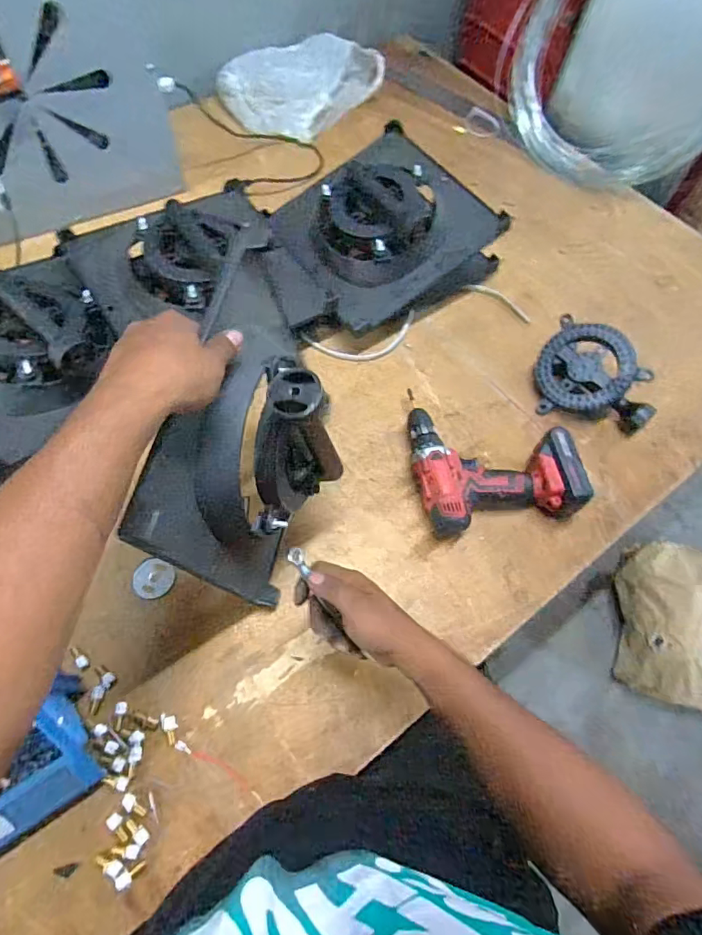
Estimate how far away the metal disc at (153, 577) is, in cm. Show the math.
Endpoints: (131, 579), (176, 579)
Real size ≈ 5.5 cm
Size in the image = 176 − 131 = 45 px
Focal length ≈ 490 px
Distance from the camera = focal length × real size ÷ size in the image = 490 × 5.5 ÷ 45 = 59.9 cm
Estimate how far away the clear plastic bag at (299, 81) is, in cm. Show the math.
Endpoints: (221, 104), (385, 63)
Real size ≈ 36.9 cm
Size in the image = √((385 − 221)² + (104 − 63)²) = 169 px
Distance from the camera = focal length × real size ÷ size in the image = 490 × 36.9 ÷ 169 = 107.0 cm
